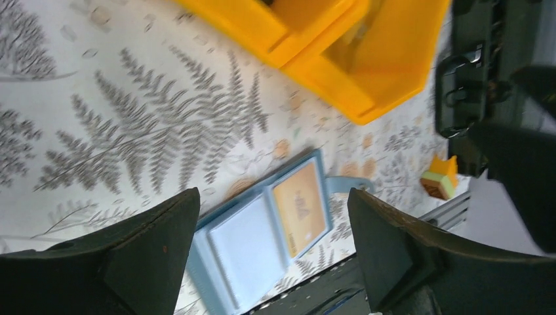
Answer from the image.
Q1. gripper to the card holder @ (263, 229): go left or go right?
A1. Left

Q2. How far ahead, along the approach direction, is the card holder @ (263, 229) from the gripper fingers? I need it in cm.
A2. 2.9 centimeters

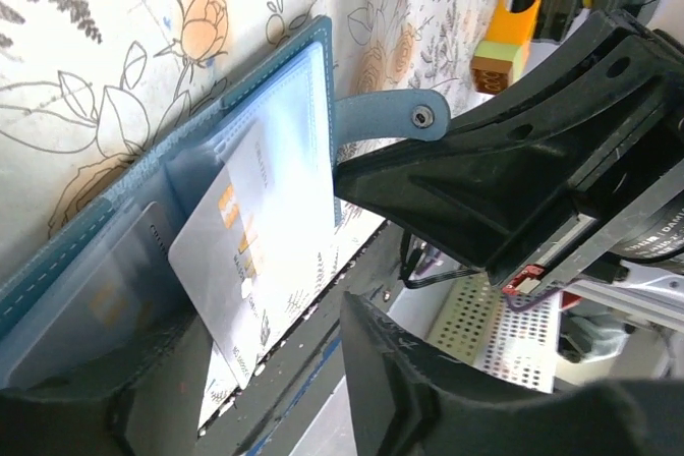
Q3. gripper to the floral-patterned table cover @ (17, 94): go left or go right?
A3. Left

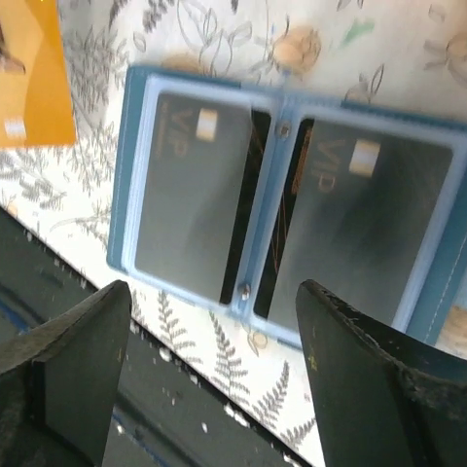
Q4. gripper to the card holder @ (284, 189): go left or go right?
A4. Right

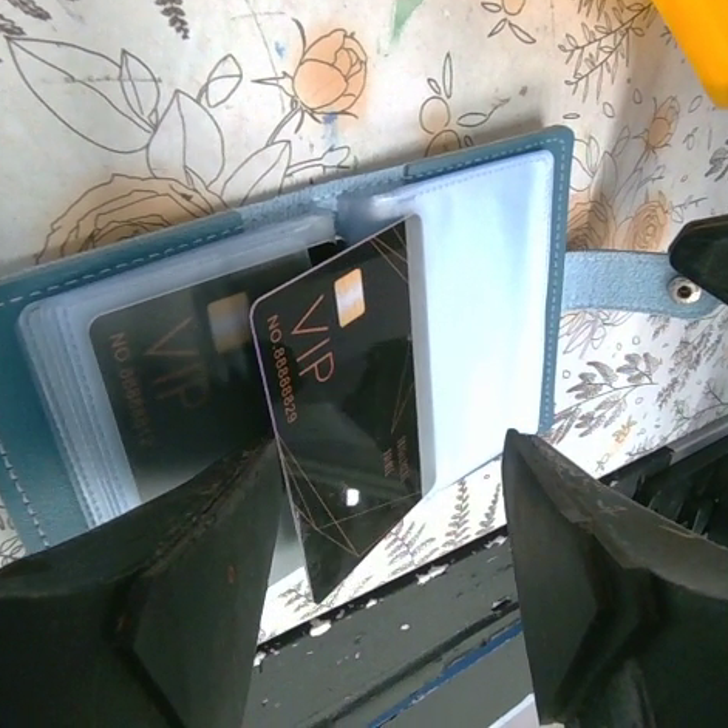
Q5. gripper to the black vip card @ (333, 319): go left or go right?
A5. Left

